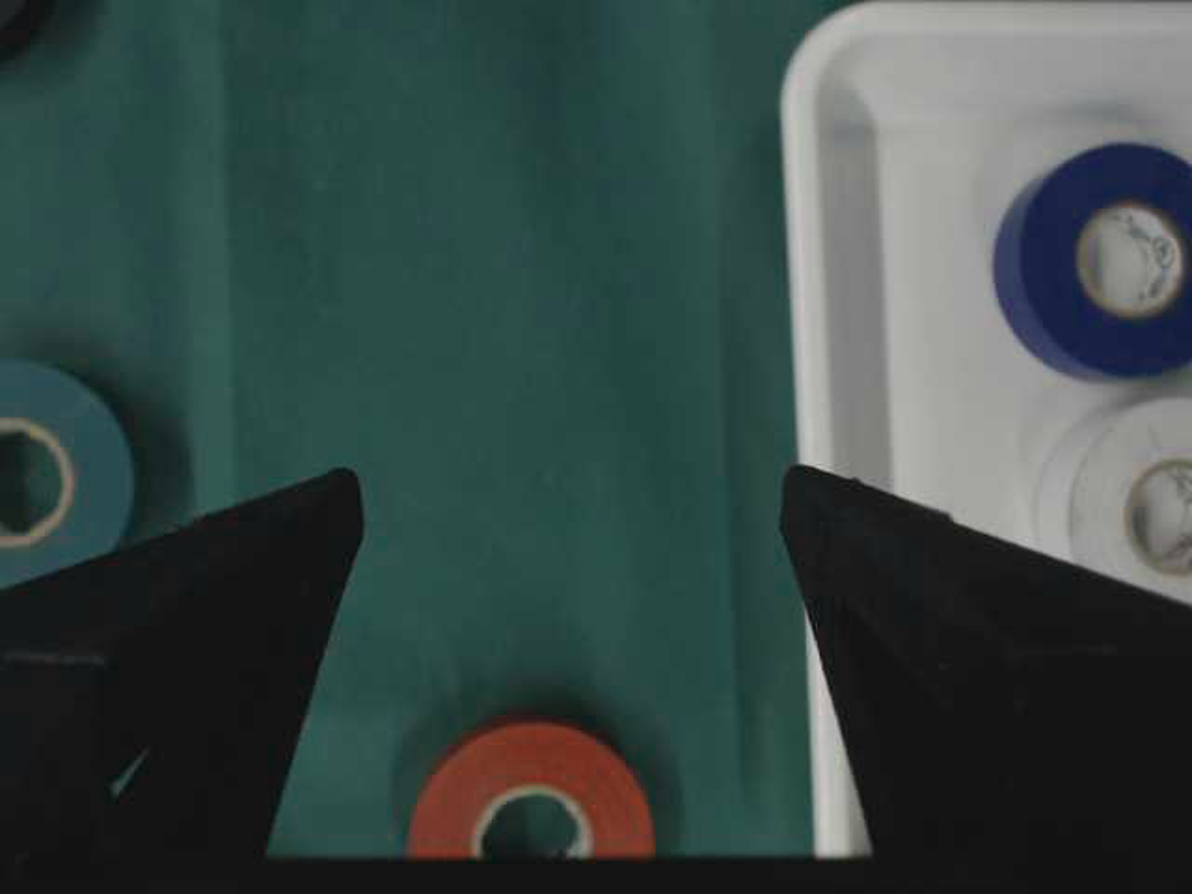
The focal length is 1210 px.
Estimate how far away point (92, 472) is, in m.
0.354
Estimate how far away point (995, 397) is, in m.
0.401
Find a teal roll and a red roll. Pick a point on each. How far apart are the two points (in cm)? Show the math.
Teal roll: pixel (47, 408), depth ≈ 35.3 cm
Red roll: pixel (507, 762), depth ≈ 37.0 cm
Difference in the image plane ≈ 17.1 cm
Depth difference = 37.0 − 35.3 = 1.7 cm
Total distance = √(difference in the image plane² + depth difference²) = √(17.1² + 1.7²) = 17.2 cm
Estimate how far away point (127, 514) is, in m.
0.355
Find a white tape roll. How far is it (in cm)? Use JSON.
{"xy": [1114, 488], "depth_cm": 38.4}
